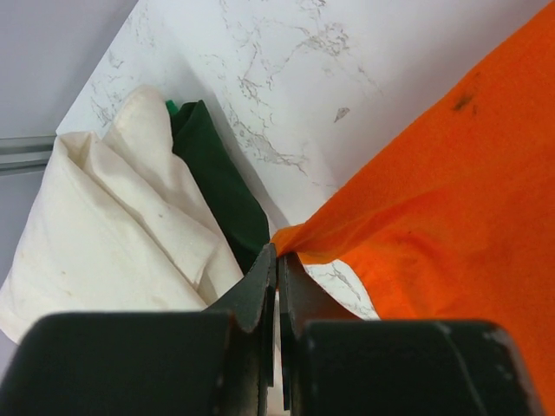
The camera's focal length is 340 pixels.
* **point (508, 210) depth (from camera):** 0.174 meters
* **point (342, 55) depth (from camera):** 0.202 meters
* **point (278, 92) depth (from camera):** 0.229 meters
* **point (444, 173) depth (from camera):** 0.175 meters
* **point (278, 43) depth (from camera):** 0.221 meters
* **point (61, 15) depth (from camera):** 0.261 meters
* **depth of point (100, 194):** 0.214 meters
* **distance between point (508, 210) and point (444, 173):** 0.038 meters
